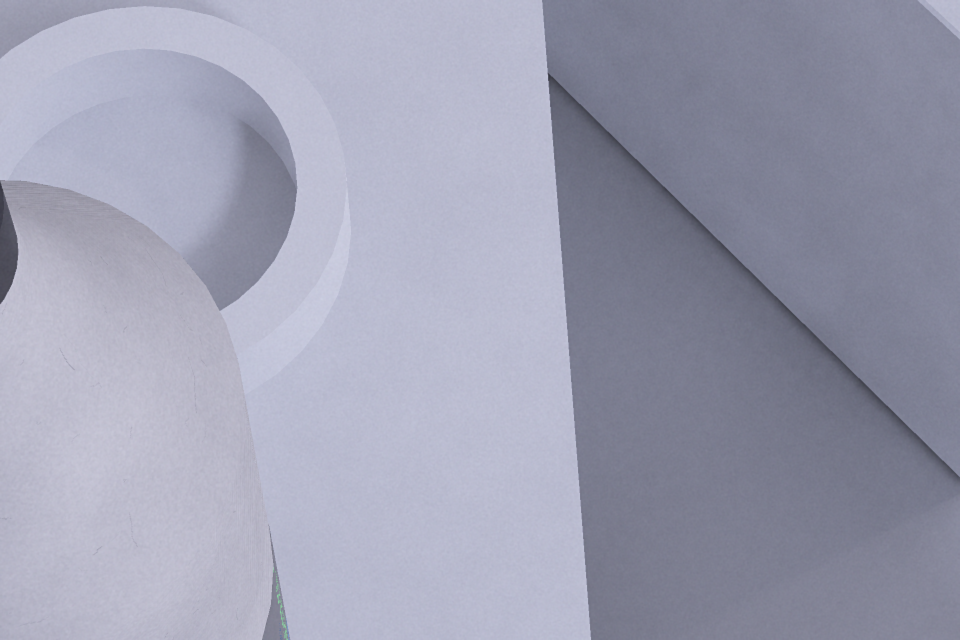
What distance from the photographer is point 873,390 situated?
3.502 ft

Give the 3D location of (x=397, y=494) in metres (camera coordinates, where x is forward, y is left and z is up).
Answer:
(0.812, 0.019, -0.041)

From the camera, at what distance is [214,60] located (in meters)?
0.83

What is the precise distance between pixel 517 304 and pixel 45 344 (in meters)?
0.32

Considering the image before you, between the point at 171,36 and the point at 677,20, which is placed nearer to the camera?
the point at 171,36

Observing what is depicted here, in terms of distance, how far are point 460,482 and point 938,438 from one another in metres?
0.28

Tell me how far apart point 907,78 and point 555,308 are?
5.17 inches

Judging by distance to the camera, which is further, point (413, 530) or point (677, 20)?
point (677, 20)

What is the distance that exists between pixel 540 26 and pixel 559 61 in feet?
0.78

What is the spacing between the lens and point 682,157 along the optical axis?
1.07 meters

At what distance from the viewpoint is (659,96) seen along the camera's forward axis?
41.35 inches

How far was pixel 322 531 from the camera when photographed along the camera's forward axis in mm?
808

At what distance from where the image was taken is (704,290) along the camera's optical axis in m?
1.09

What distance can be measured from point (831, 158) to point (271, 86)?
0.21 meters

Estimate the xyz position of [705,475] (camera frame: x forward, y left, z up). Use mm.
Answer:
(1061, -70, -48)

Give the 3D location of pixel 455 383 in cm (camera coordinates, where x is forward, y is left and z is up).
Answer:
(82.3, 0.6, -1.5)

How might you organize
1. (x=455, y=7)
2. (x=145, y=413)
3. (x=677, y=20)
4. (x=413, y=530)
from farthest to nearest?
(x=677, y=20) → (x=455, y=7) → (x=413, y=530) → (x=145, y=413)

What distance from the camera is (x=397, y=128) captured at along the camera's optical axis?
2.793ft

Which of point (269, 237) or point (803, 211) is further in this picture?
point (803, 211)

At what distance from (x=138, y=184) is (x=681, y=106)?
24.5 cm

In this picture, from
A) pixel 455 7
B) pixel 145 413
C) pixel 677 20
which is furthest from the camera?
pixel 677 20

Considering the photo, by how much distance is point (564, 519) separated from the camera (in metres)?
0.81

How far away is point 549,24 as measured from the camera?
1.09 metres
